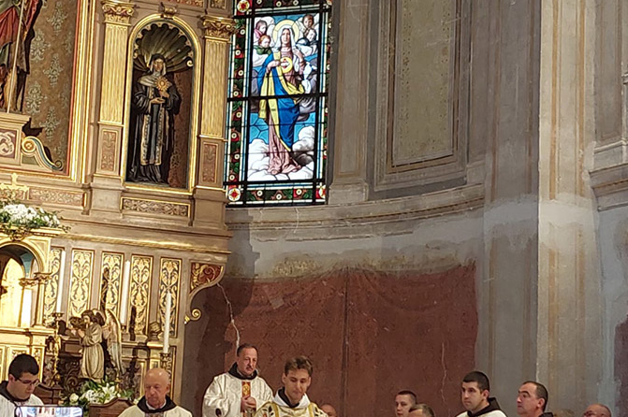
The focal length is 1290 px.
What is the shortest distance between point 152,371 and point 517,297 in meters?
3.85

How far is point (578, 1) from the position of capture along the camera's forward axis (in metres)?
12.2

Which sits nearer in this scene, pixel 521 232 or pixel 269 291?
pixel 521 232

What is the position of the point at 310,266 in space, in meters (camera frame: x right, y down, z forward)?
(-0.04, 0.63, 14.17)

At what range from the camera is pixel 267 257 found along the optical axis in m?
14.3

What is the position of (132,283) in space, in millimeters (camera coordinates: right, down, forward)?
(-1845, 766, 13017)

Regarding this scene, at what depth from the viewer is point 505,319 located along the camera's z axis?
11.8 metres

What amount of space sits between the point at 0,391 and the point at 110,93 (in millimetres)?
4663

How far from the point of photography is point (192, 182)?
537 inches

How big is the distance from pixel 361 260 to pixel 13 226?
3.84 m

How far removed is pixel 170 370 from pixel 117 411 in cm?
140

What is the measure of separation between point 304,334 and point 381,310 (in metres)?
0.93

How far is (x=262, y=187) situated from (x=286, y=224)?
810mm

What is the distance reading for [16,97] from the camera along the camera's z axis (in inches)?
526

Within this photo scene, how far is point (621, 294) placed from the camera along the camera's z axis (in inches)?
446

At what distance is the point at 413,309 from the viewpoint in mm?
13333

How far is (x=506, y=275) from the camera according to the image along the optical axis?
1189 cm

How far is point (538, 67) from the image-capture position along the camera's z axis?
1197 centimetres

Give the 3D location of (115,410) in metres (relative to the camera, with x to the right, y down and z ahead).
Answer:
(-1.78, 1.82, 11.47)

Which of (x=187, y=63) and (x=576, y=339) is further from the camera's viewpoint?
(x=187, y=63)
